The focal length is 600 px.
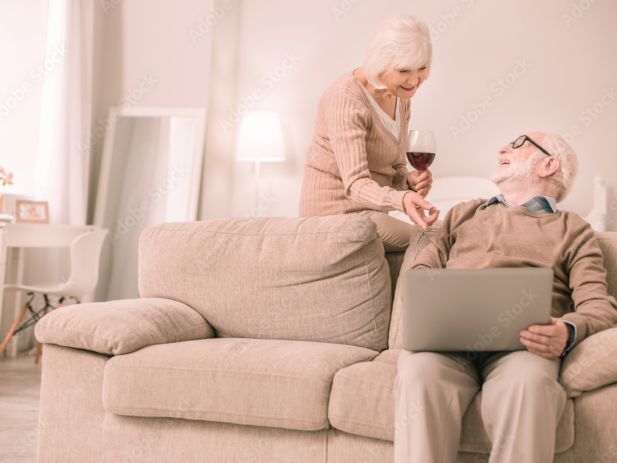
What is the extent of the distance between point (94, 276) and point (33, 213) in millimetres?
623

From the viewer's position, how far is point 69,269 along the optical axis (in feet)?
13.8

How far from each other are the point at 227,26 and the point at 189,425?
11.9 ft

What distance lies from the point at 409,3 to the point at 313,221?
2.98 m

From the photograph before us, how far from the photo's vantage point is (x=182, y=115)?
4.40 metres

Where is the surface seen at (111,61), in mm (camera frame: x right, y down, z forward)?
(-1517, -1308, 4603)

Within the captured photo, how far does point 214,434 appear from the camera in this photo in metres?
1.57

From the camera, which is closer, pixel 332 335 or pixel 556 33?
pixel 332 335

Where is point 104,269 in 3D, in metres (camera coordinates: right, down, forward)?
(-1.55, 0.29, 4.56)

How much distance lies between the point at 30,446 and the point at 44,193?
232cm

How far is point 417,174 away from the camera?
2.09 meters

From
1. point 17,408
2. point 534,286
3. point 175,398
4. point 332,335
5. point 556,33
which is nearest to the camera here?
point 534,286

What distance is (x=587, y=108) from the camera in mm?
4086

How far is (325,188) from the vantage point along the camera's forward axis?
2.06m

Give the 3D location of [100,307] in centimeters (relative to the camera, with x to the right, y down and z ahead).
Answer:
(-62, 23, 178)

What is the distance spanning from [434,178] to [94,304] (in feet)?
9.77

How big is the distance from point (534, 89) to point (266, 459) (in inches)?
136

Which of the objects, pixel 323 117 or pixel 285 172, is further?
pixel 285 172

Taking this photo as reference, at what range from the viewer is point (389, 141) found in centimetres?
204

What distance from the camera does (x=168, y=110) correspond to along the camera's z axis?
4.42m

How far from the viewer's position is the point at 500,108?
420cm

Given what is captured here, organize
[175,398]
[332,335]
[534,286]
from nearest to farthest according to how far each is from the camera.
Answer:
[534,286], [175,398], [332,335]

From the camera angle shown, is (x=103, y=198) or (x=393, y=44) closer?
(x=393, y=44)
